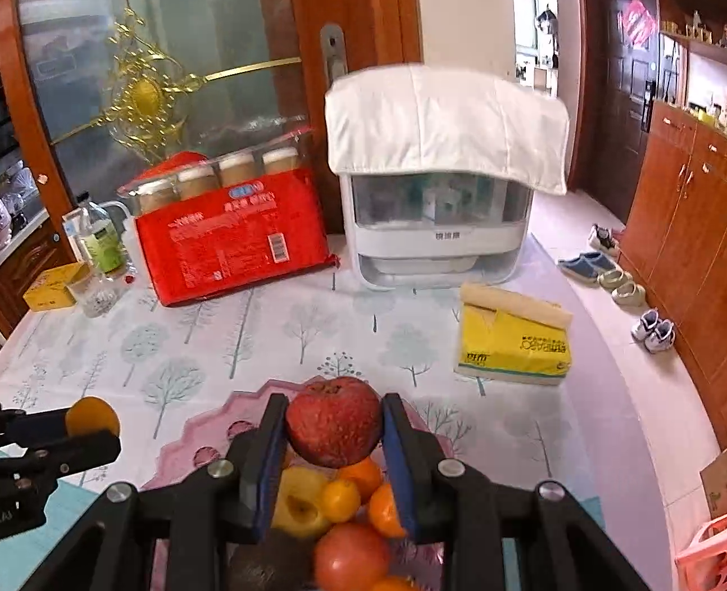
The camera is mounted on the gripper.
How much distance separates the camera from pixel column 258, row 392?
a) 30.2 centimeters
b) 104.9 centimeters
c) 16.2 centimeters
d) 56.3 centimeters
a
Depth check: which is nearer the camera, pixel column 356, row 474 or pixel column 532, row 48?
a) pixel column 532, row 48
b) pixel column 356, row 474
b
Pixel column 389, row 376 — depth?
a) 83.4 centimeters
b) 38.9 centimeters
b
Camera distance of pixel column 368, row 92?
a) 33.3 centimeters
b) 63.1 centimeters
a
Estimate depth: pixel column 340, row 102.
a) 125.2 centimeters
b) 33.0 centimeters
c) 243.9 centimeters
d) 64.2 centimeters
b
